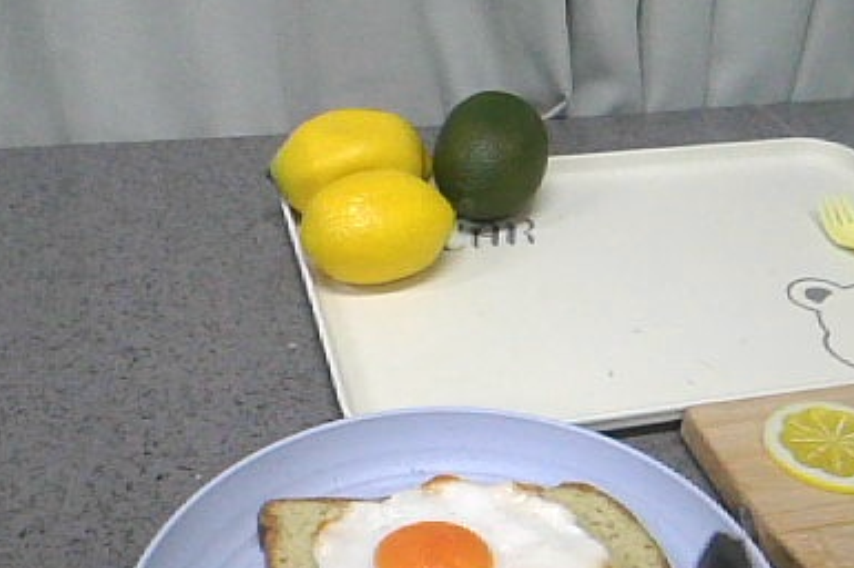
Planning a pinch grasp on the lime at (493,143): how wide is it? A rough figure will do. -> roughly 65 millimeters
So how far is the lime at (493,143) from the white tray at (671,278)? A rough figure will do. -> They're about 124 millimeters apart.
